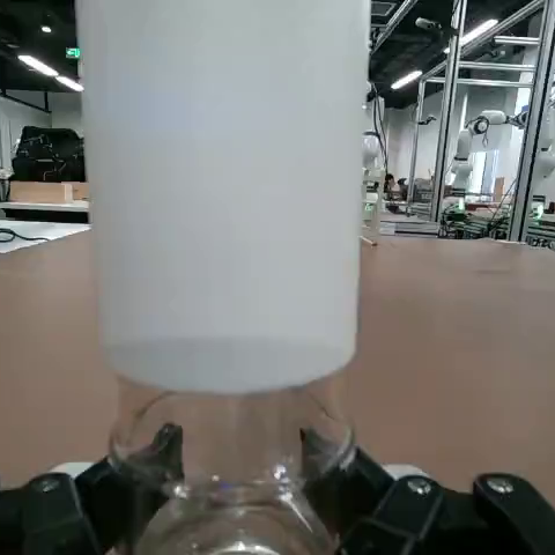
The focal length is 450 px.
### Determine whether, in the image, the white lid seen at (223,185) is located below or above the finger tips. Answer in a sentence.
In the image, the white lid seen at (223,185) is above the finger tips.

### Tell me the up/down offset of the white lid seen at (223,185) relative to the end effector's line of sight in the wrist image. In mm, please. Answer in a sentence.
The up/down offset of the white lid seen at (223,185) from the tool axis, in the tool frame, is 78 millimeters up.

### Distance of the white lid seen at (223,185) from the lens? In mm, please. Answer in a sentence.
Looking through the camera, the white lid seen at (223,185) is about 90 millimeters away.

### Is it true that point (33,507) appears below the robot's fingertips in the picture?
Yes.

